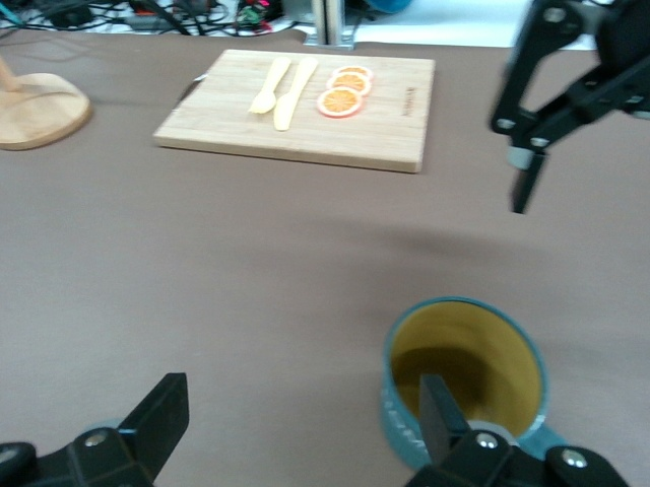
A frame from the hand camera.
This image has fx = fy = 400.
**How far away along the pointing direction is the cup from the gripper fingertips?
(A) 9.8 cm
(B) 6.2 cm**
A

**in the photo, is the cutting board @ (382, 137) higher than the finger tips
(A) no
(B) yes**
B

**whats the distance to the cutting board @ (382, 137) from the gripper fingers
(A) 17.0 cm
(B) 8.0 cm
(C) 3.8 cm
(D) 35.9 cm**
D

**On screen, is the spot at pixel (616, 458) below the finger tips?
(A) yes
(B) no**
A

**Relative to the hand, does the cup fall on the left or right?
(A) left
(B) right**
B

